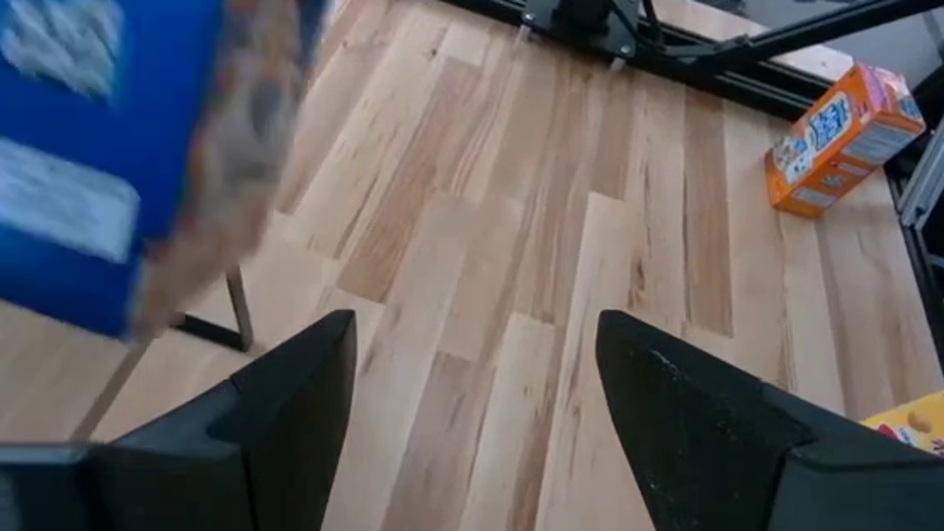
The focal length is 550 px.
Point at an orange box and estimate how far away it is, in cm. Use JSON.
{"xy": [863, 123], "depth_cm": 43.8}
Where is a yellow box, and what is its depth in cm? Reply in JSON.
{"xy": [931, 422], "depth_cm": 29.5}
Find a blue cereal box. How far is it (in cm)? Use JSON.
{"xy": [121, 39], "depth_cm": 8.2}
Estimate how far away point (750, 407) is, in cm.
6.7
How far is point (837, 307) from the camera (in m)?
0.471
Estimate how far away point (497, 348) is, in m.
0.391
